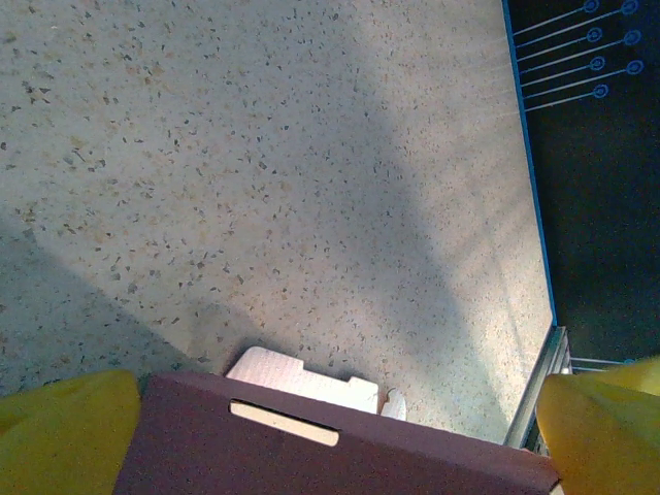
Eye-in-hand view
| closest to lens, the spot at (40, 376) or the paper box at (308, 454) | the paper box at (308, 454) |
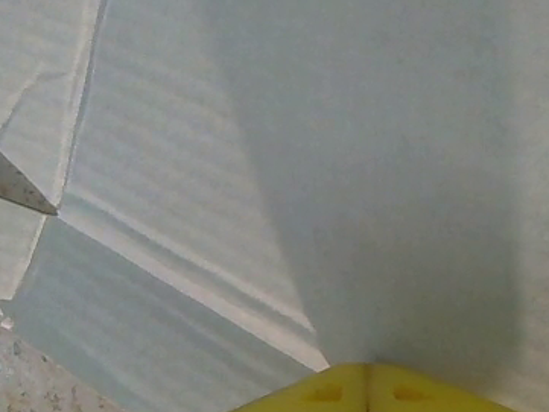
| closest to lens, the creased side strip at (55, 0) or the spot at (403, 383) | the spot at (403, 383) |
